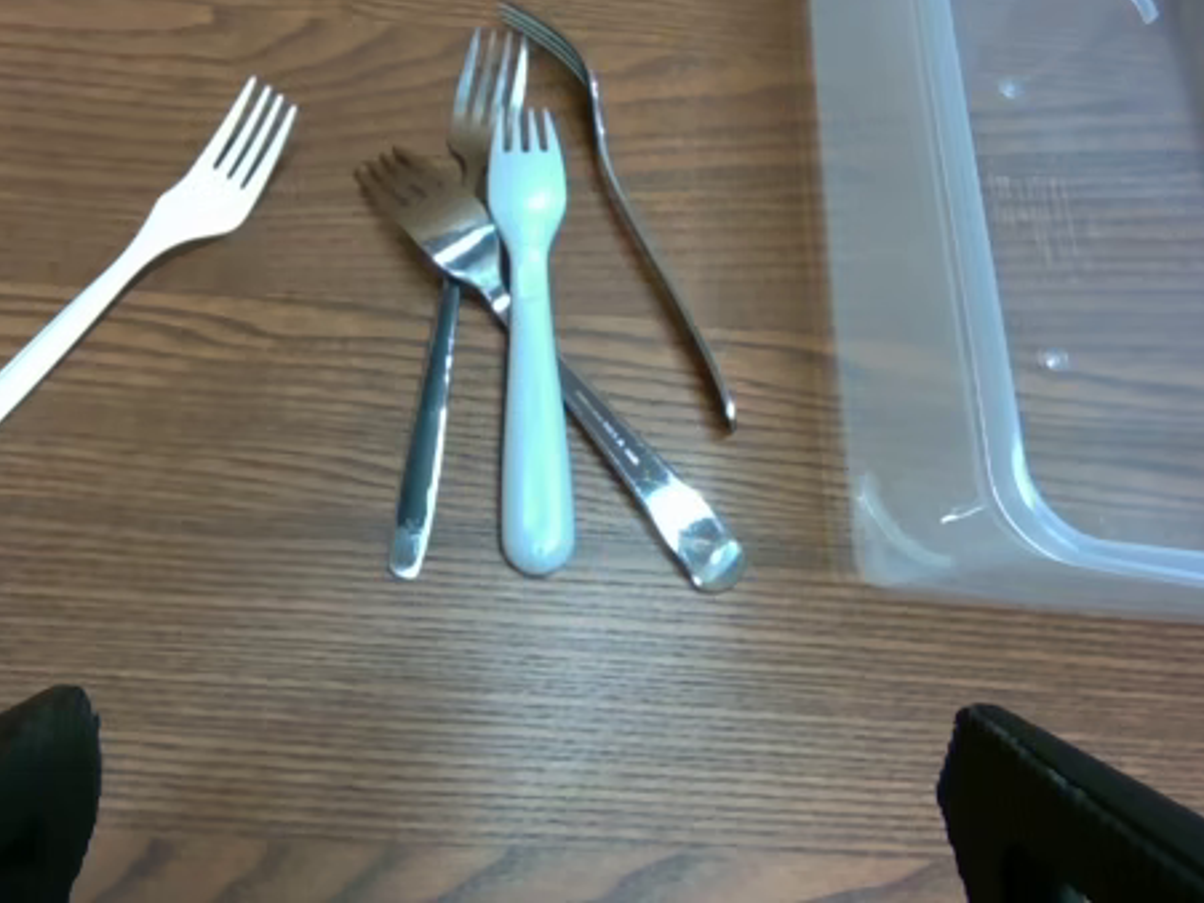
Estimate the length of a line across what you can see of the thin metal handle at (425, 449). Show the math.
Actual size ≈ 9.8 cm
Endpoints: (403, 578), (455, 283)
Size in the image = √((455 − 403)² + (578 − 283)²) = 300 px
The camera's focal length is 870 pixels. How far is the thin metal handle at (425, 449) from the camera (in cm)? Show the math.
Distance = focal length × actual size / size in the image = 870 × 9.8 / 300 = 28.4 cm
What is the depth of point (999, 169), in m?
0.334
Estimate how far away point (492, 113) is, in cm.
31.8
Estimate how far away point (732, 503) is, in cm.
27.7
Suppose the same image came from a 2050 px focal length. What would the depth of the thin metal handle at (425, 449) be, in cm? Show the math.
Distance = focal length × actual size / size in the image = 2050 × 9.8 / 300 = 67.0 cm
